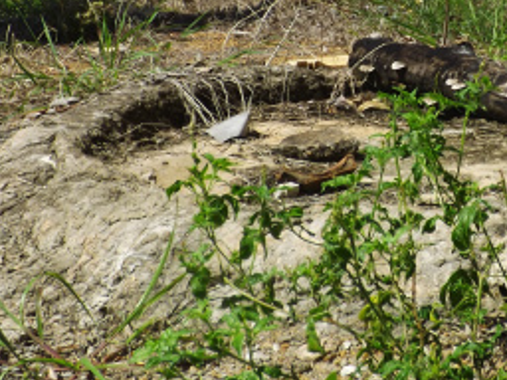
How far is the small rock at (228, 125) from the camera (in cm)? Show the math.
Opposite edges: (206, 132), (250, 112)
True span ≈ 17.2 cm
Span in pixels = sqrt((250 - 206)^2 + (132 - 112)^2) = 48 px
Focal length ≈ 1030 px
Distance from the camera = focal length * true span / span in pixels = 1030 * 17.2 / 48 = 369.1 cm
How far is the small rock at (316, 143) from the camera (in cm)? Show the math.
Opposite edges: (274, 148), (358, 148)
True span ≈ 28.7 cm
Span in pixels = 358 - 274 = 84 px
Distance from the camera = focal length * true span / span in pixels = 1030 * 28.7 / 84 = 351.9 cm
